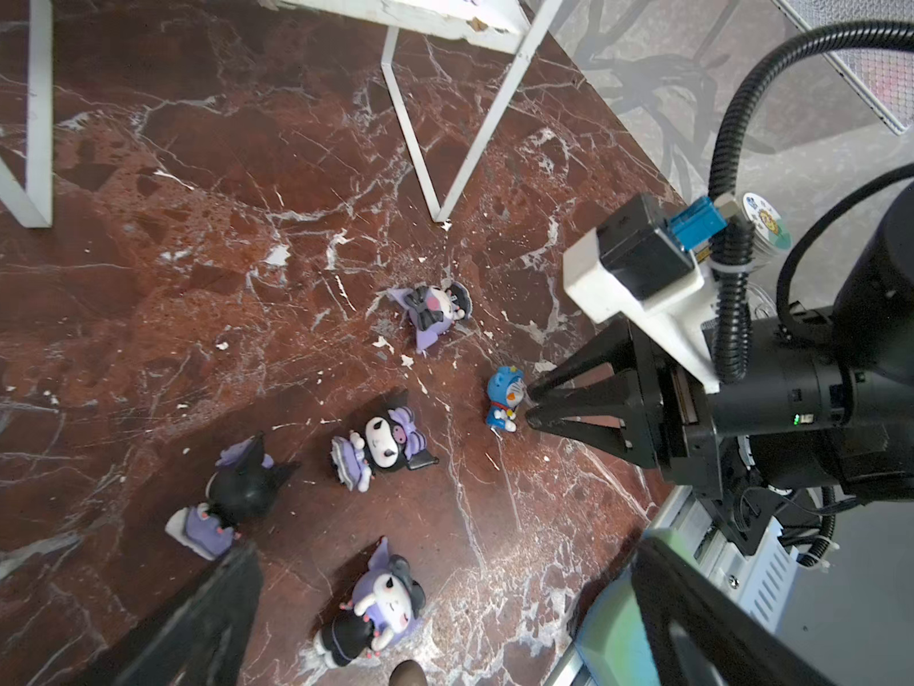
- Under the convention that brightness falls off with distance from the lens in a depth image, which object shows up more dimly, the purple toy at [375, 605] or the blue toy at [504, 395]?
- The blue toy
- To bring the camera into contact with one of the blue toy at [504, 395] or the purple toy at [375, 605], which needs less travel?
- The purple toy
